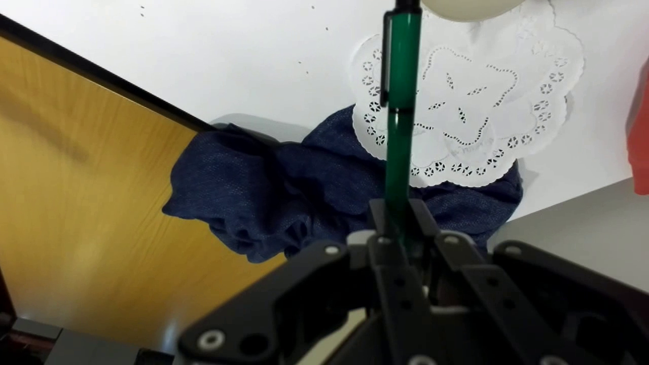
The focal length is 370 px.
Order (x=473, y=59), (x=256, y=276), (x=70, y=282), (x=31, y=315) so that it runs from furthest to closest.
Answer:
(x=31, y=315), (x=70, y=282), (x=256, y=276), (x=473, y=59)

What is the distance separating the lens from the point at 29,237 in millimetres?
1042

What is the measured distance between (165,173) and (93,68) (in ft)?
0.727

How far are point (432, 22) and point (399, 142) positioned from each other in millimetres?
280

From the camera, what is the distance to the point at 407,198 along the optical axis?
0.163m

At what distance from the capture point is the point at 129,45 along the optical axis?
0.452 metres

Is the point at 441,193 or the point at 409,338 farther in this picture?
the point at 441,193

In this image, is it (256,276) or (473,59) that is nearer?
(473,59)

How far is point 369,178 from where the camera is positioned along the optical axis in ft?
1.787

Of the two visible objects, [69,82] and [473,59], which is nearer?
[473,59]

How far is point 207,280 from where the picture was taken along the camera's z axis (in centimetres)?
114.5

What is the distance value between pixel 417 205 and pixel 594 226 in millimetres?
557

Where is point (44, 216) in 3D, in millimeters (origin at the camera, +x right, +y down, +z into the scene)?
(-689, 80, 908)

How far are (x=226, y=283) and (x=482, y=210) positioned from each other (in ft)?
2.779

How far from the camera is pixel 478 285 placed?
0.315 ft

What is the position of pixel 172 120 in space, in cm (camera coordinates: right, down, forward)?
(-22.8, -9.4, 55.0)

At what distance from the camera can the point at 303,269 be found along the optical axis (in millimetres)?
110

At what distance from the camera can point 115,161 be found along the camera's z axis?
2.182ft

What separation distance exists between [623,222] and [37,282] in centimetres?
181.0

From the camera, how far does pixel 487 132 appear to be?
1.474 ft

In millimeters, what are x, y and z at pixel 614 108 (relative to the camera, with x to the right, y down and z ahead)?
(329, -87, 426)

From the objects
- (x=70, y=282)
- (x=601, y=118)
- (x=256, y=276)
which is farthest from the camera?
(x=70, y=282)

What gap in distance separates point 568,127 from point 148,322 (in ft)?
6.211
